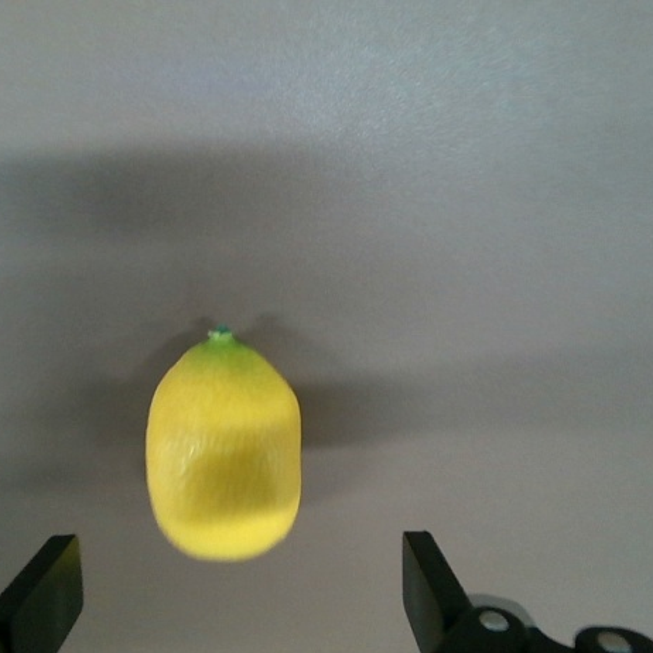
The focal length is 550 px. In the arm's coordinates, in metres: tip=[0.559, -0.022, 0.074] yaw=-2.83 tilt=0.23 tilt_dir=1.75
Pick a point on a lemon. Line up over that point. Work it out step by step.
Lemon: pixel (222, 453)
Spot straight below the gripper: (252, 464)
Offset right in the picture ~ -0.011 m
Offset up in the picture ~ 0.006 m
Picture right, in the arm's axes = (cos(yaw), sin(yaw)) = (cos(-2.83), sin(-2.83)) = (-0.952, -0.307)
Picture up, in the arm's axes = (-sin(yaw), cos(yaw)) = (0.307, -0.952)
Move = offset right * picture right + offset up * picture up = -0.011 * (-0.952, -0.307) + 0.006 * (0.307, -0.952) = (0.012, -0.002) m
Goal = tip + move = (0.559, -0.022) + (0.012, -0.002) = (0.571, -0.024) m
Length of the move = sqrt(0.012**2 + (-0.002)**2) = 0.012 m
Lined up already (within 0.02 m)? 0.012 < 0.02, so yes
